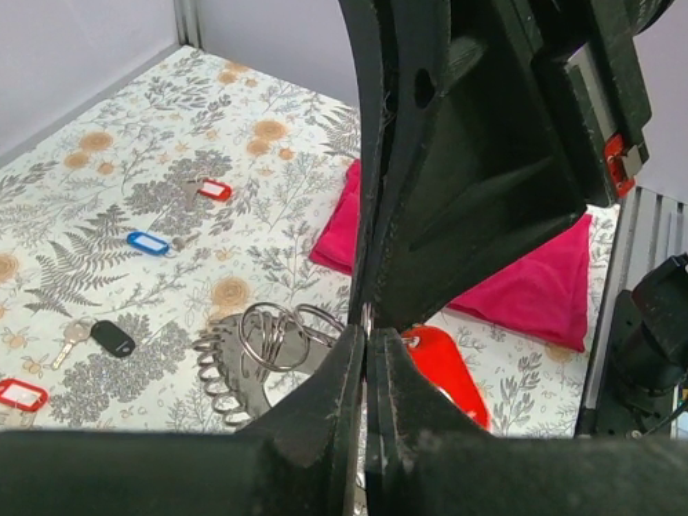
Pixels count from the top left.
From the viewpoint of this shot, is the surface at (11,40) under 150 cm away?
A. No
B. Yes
B.
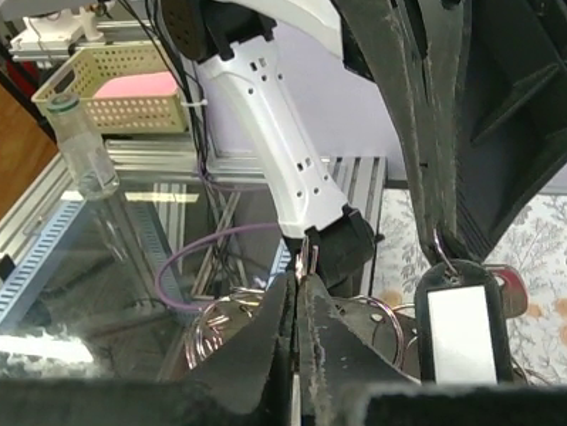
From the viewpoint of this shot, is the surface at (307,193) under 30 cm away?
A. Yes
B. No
B.
